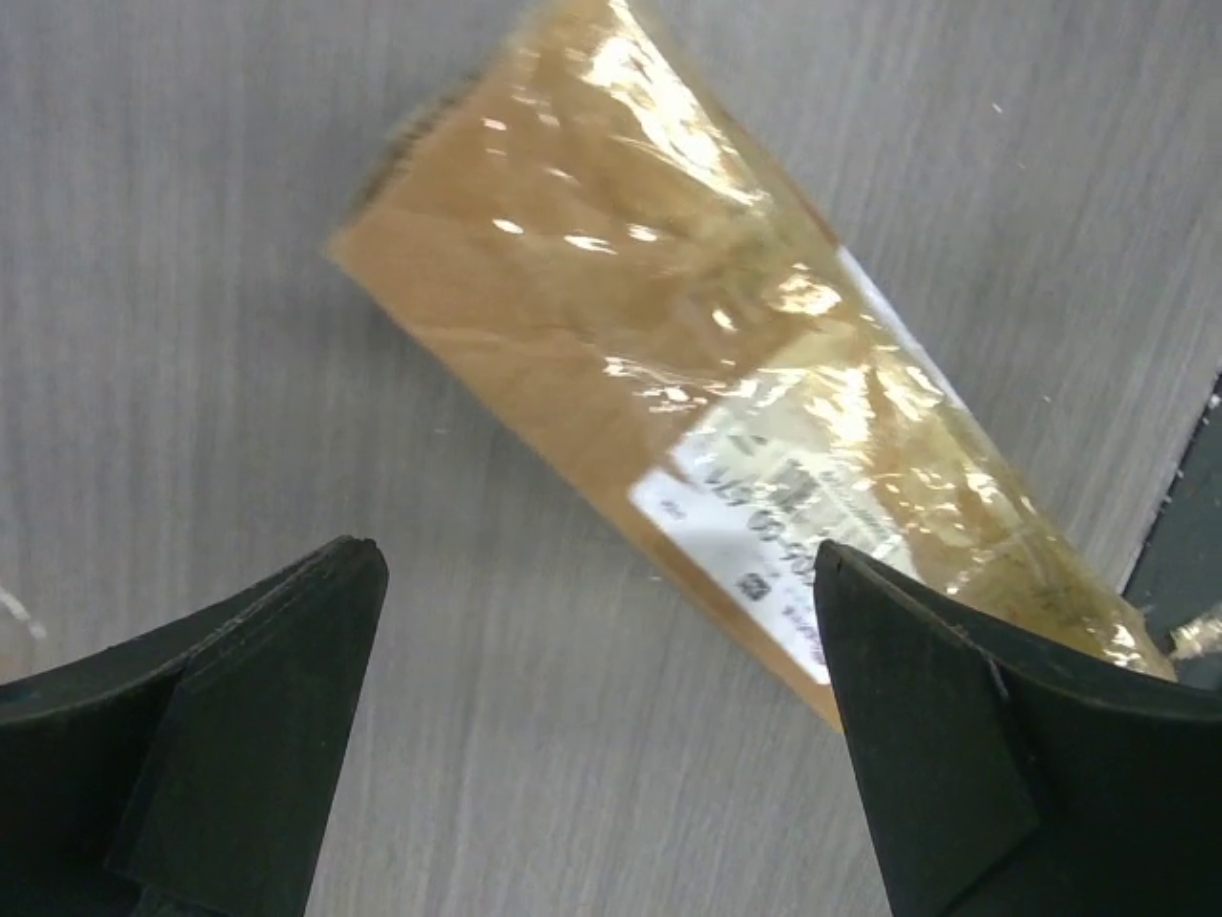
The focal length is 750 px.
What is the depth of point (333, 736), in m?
0.122
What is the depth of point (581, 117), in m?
0.140
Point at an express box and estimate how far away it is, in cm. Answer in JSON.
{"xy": [709, 383], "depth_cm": 16.6}
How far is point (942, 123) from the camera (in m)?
0.217
